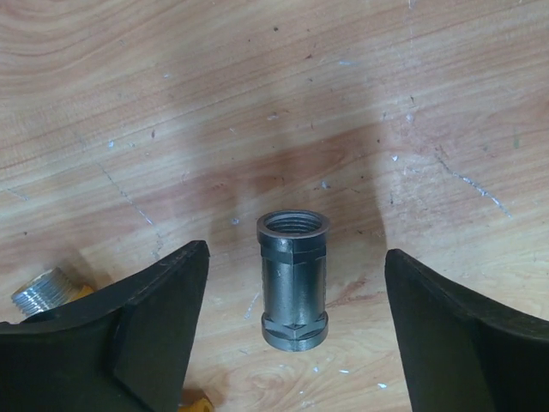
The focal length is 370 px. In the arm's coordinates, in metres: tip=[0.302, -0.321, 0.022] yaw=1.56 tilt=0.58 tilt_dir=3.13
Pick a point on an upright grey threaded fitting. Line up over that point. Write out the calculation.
Upright grey threaded fitting: pixel (293, 283)
Spot straight below the gripper: (295, 255)
Error right in the image ≈ 0.000 m
Error up in the image ≈ 0.000 m
Image right, in the arm's axes = (cos(yaw), sin(yaw)) = (cos(1.56), sin(1.56)) = (0.011, 1.000)
Image up, in the arm's axes = (-sin(yaw), cos(yaw)) = (-1.000, 0.011)
Move = error right × image right + error up × image up = 0.000 × (0.011, 1.000) + 0.000 × (-1.000, 0.011) = (0.000, 0.000) m
New position = tip + move = (0.302, -0.321) + (0.000, 0.000) = (0.302, -0.321) m
Length of the move = √(0.000² + 0.000²) = 0.000 m
Already lined up (within 0.02 m)? 0.000 < 0.02, so yes
